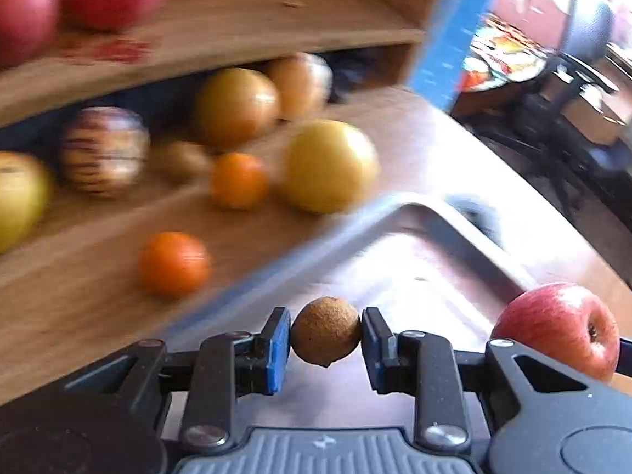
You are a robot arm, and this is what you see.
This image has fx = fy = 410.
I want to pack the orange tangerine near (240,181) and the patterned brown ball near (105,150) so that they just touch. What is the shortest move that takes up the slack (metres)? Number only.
0.042

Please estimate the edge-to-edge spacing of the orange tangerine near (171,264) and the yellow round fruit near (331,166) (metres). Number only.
0.066

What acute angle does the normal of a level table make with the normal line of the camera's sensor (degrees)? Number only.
41

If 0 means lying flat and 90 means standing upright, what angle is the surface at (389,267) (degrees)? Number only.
2

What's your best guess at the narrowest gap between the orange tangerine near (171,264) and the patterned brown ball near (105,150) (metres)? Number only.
0.046

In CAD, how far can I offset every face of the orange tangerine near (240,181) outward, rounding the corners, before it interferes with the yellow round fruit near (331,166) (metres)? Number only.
0.009

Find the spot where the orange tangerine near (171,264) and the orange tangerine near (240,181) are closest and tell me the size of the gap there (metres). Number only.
0.043

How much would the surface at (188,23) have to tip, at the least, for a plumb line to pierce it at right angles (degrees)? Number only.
4

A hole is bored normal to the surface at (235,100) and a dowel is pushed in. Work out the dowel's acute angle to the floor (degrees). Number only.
59

